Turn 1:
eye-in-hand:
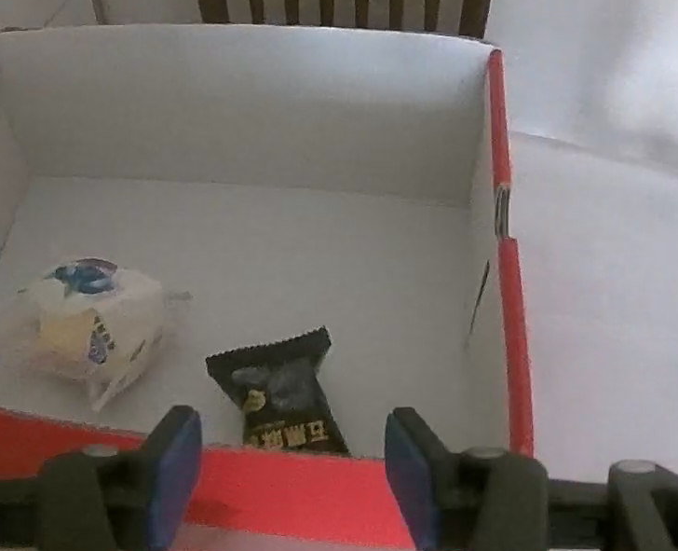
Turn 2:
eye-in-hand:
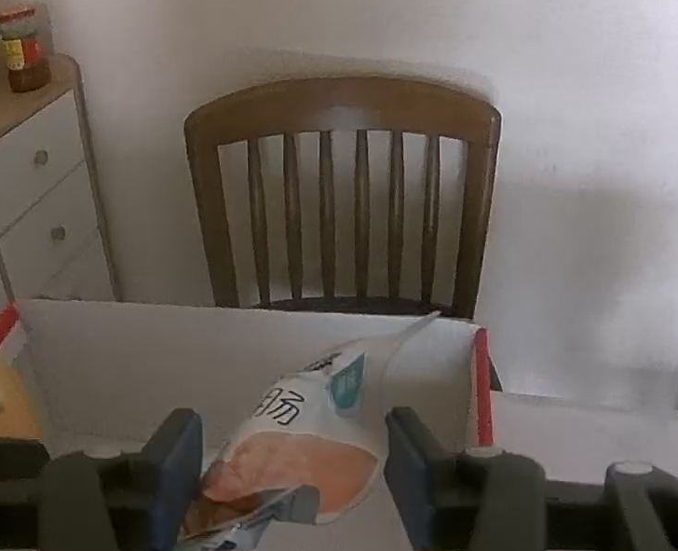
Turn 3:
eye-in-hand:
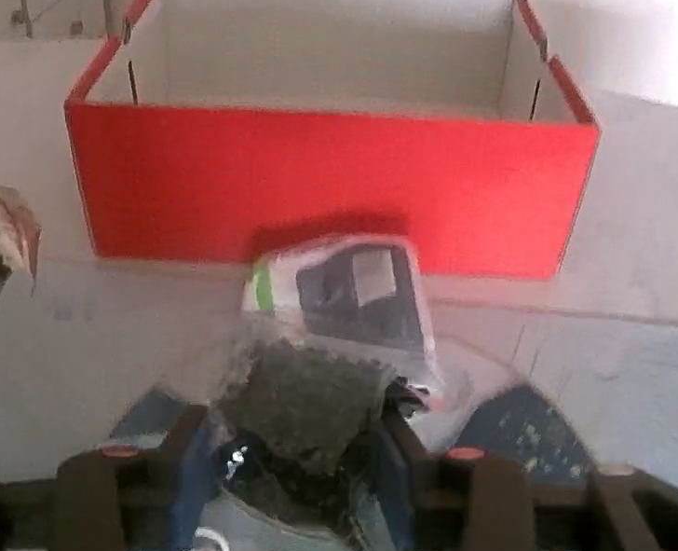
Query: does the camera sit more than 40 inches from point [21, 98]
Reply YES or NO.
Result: NO
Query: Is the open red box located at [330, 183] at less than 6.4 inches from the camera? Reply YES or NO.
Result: NO
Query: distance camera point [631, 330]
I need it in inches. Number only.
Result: 15.2
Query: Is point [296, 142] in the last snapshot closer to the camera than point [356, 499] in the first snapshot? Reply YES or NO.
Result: NO
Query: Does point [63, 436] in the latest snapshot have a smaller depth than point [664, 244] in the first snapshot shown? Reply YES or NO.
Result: YES
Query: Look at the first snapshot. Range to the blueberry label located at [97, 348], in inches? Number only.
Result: 11.5
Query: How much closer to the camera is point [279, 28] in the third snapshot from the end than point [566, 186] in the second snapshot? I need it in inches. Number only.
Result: 29.2
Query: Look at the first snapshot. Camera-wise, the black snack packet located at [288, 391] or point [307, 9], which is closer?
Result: black snack packet located at [288, 391]
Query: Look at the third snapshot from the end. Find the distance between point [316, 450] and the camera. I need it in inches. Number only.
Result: 11.0
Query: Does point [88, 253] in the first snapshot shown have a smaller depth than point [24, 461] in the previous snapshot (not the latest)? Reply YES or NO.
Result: NO
